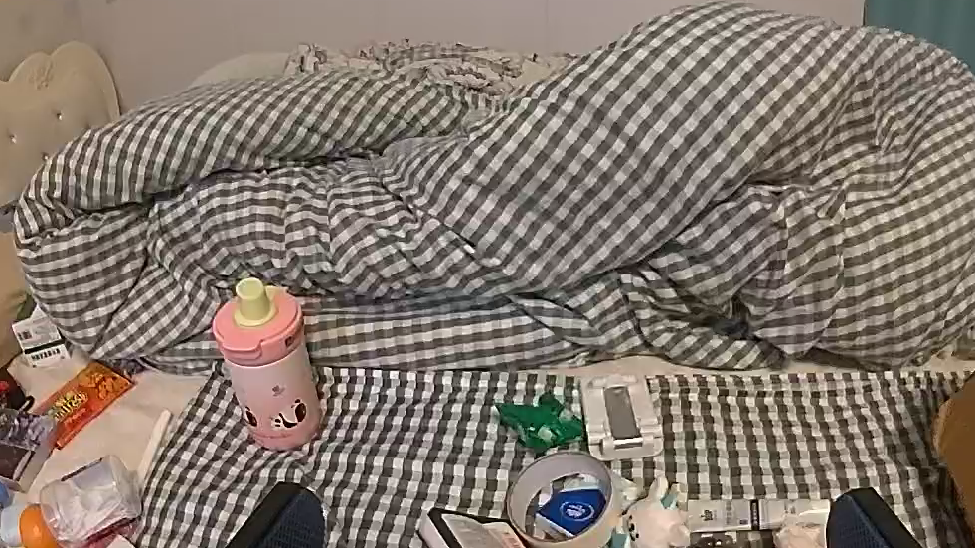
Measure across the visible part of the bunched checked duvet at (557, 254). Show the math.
Real size ≈ 28.7 cm
Edges: (557, 71), (557, 365)
Apparent size = 365 - 71 = 294 px
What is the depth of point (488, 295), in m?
0.585
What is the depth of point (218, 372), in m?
0.589
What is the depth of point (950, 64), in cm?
59.8
